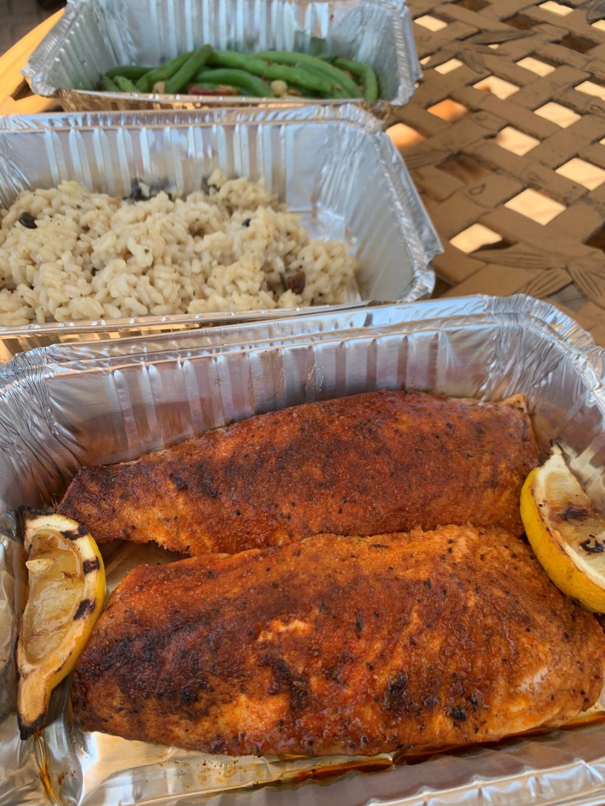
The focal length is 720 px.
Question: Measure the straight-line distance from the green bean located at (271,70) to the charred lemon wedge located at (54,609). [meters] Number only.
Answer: 0.330

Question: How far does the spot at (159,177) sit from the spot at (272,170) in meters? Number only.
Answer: 0.059

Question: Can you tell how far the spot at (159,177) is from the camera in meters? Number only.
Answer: 0.365

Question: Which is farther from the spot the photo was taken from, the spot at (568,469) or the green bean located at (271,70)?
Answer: green bean located at (271,70)

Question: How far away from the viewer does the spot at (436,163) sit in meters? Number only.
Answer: 0.389

